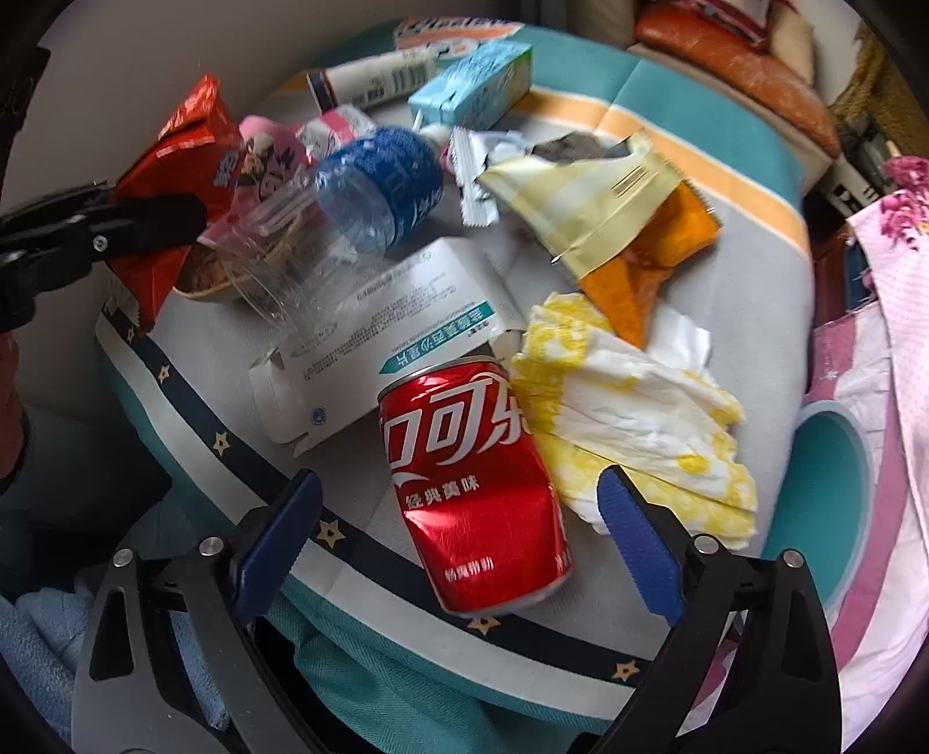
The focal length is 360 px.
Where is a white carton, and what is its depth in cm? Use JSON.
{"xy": [383, 324], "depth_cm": 16.2}
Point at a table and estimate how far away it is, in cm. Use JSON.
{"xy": [749, 302], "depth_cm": 16.8}
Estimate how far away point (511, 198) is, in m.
0.140
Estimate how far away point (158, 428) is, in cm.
18.6
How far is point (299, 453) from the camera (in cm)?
16.9
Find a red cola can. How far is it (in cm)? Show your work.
Location: (473, 481)
Edges: (402, 517), (542, 460)
Apparent size = sqrt((542 - 402)^2 + (517 - 460)^2) = 151 px
Actual size ≈ 5.4 cm
Distance = focal length * actual size / apparent size = 360 * 5.4 / 151 = 12.9 cm
